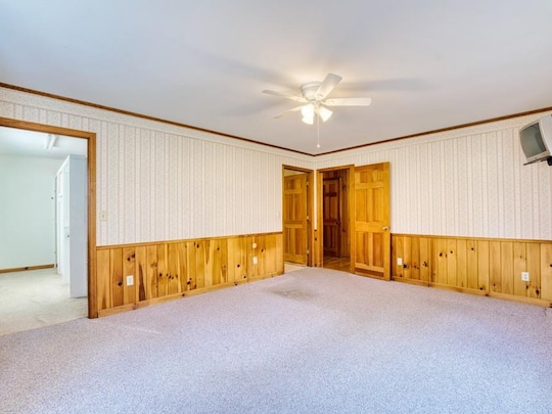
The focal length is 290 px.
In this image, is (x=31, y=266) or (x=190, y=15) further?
(x=31, y=266)

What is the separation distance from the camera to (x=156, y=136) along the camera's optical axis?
3884mm

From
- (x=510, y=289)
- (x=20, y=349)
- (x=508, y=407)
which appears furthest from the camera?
(x=510, y=289)

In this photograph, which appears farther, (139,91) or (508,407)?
(139,91)

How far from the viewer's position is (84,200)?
422 centimetres

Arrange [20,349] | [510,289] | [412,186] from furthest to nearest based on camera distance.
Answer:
[412,186], [510,289], [20,349]

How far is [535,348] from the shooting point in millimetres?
2271

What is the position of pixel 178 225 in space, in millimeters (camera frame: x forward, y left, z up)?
(4048, 1341, -256)

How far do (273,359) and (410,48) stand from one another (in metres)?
2.60

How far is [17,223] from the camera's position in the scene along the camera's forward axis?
6.09 metres

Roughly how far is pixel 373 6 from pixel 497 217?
338cm

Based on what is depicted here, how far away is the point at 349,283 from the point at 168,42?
3.91 meters

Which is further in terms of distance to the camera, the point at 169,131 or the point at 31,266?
the point at 31,266

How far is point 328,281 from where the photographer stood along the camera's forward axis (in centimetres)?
466

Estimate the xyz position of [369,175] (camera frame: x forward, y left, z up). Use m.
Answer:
(5.00, -1.68, 0.57)

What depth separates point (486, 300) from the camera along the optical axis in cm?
355

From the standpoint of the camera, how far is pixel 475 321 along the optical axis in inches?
113

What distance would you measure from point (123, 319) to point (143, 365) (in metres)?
1.22

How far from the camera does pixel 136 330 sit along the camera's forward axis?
2.90 m

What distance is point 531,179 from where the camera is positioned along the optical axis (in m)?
3.40

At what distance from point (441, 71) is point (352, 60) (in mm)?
835

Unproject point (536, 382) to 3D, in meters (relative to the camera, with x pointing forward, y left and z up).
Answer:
(1.81, -1.75, -1.18)

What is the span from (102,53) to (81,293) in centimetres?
339
